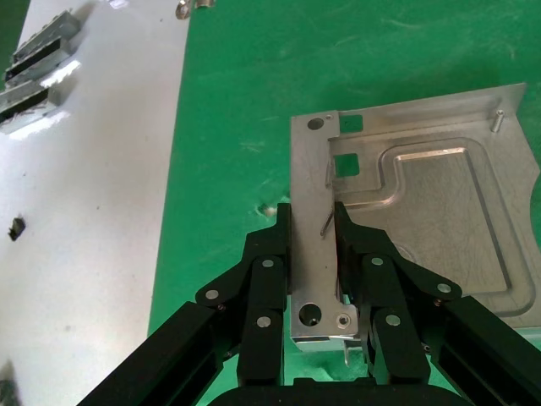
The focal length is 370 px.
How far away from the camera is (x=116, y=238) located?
43.2 cm

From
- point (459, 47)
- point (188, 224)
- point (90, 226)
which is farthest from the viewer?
point (90, 226)

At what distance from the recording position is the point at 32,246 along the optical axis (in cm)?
49.5

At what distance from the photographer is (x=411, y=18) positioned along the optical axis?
21.5 centimetres

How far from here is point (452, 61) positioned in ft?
0.65

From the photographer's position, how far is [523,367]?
7.8 centimetres

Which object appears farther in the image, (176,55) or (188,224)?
(176,55)

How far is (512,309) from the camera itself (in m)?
0.14

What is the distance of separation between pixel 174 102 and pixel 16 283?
31.8cm

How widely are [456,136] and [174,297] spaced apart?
0.19 metres

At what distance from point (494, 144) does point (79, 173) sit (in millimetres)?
472

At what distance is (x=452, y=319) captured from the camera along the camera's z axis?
0.10 m

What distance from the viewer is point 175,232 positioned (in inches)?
9.67

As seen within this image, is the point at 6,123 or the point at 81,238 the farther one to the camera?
the point at 6,123

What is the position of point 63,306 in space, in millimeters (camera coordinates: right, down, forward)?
(-245, 123, 444)

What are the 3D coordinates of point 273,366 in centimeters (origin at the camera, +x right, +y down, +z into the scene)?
(0.1, 3.8, 8.4)

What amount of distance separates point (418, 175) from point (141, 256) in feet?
1.06

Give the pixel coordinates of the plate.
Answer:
(443, 221)
